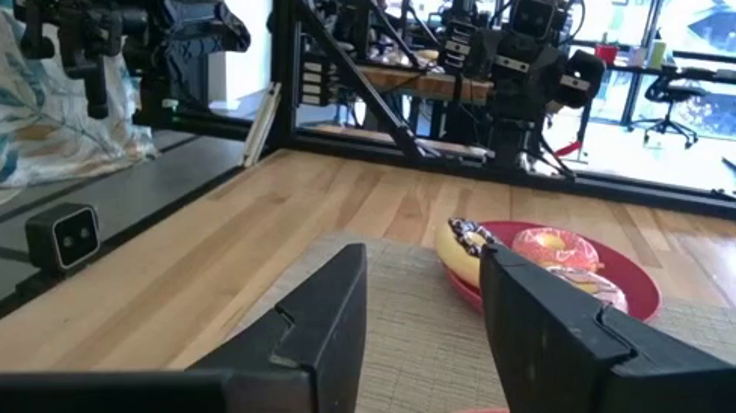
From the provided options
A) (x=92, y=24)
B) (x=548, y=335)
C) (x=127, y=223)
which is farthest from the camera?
(x=92, y=24)

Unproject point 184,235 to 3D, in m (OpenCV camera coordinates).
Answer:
(-0.187, 0.030, 0.509)

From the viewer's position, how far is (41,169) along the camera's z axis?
238.3 cm

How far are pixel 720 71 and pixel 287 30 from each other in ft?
12.300

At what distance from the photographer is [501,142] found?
28.95 inches

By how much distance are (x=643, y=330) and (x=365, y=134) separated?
78.9 cm

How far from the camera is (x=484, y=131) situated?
31.92 inches

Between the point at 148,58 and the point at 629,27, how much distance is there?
3.697 metres

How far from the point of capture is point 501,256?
9.6 centimetres

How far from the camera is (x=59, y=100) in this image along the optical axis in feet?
7.929

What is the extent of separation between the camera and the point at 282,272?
46.1cm

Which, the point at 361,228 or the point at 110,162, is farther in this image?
the point at 110,162

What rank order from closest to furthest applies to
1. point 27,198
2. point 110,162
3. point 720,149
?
1. point 27,198
2. point 110,162
3. point 720,149

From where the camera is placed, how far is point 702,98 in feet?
11.251

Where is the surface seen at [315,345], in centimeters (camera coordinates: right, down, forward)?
(-0.7, 1.8, 6.4)

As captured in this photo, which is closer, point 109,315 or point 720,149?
point 109,315

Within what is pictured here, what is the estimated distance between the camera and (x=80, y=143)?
2561 mm

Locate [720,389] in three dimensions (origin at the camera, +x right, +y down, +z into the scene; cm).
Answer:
(3.0, 1.6, 4.1)

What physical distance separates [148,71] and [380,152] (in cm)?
41.2

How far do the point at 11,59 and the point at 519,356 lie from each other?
273.3 centimetres

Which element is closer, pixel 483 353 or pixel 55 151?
pixel 483 353

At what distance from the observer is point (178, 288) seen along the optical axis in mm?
423
